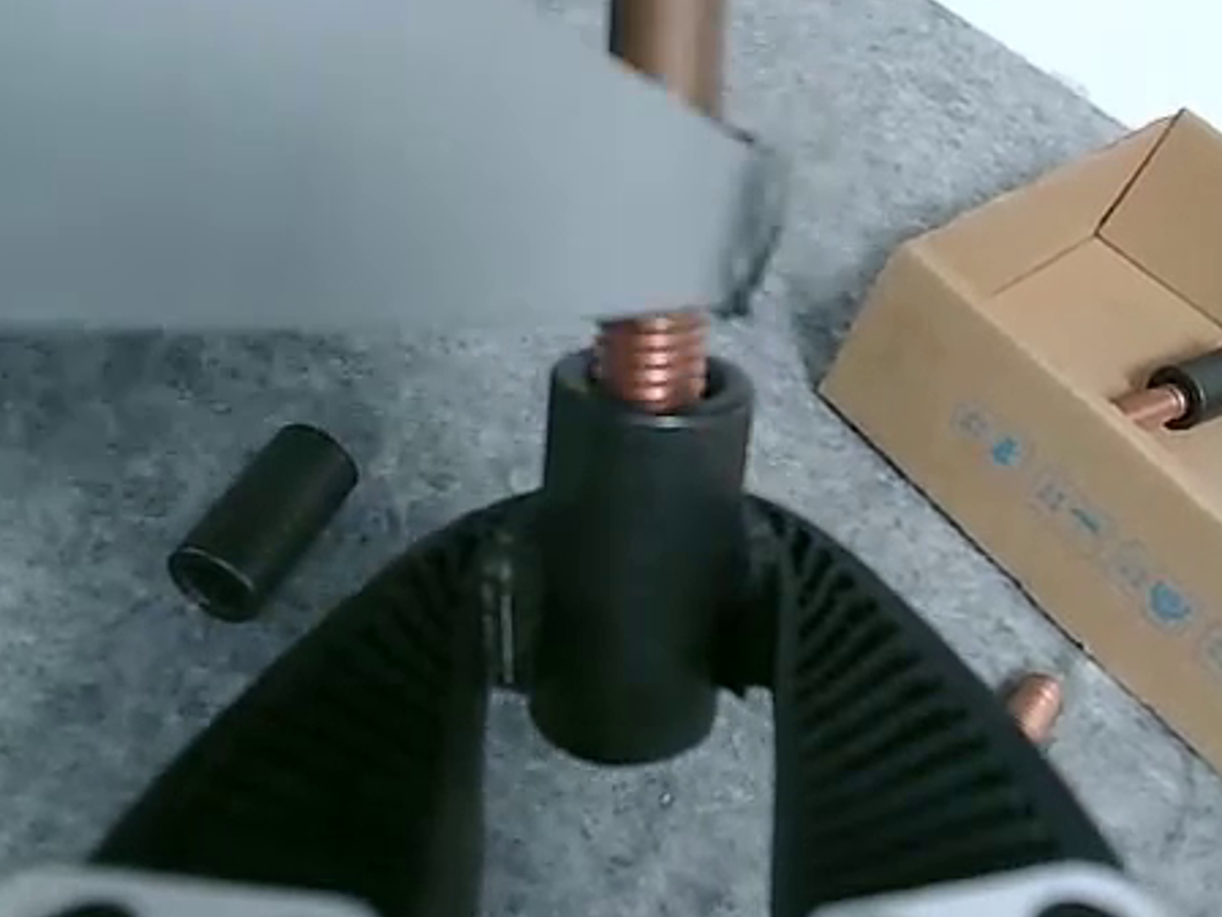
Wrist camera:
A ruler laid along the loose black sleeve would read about 3.7 cm.
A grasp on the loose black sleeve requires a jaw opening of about 1.8 cm.
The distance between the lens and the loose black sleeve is 21.8 cm.
